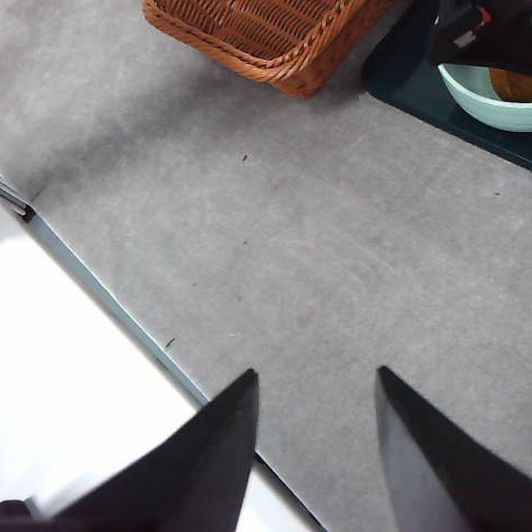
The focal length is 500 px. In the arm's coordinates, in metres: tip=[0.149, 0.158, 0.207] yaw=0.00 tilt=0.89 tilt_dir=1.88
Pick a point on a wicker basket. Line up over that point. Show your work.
Wicker basket: at (282, 43)
Where the gripper would land: (430, 459)
Error right in the image ≈ -0.090 m
Error up in the image ≈ 0.332 m
Image right, in the arm's axes = (cos(yaw), sin(yaw)) = (cos(0.00), sin(0.00)) = (1.000, 0.000)
Image up, in the arm's axes = (-sin(yaw), cos(yaw)) = (0.000, 1.000)
Move = error right × image right + error up × image up = -0.090 × (1.000, 0.000) + 0.332 × (0.000, 1.000) = (-0.090, 0.332) m
New position = tip + move = (0.149, 0.158) + (-0.090, 0.332) = (0.059, 0.490) m
Distance to move = √((-0.090)² + 0.332²) = 0.344 m
Lined up before the move (within 0.02 m)? 0.344 ≥ 0.02, so no
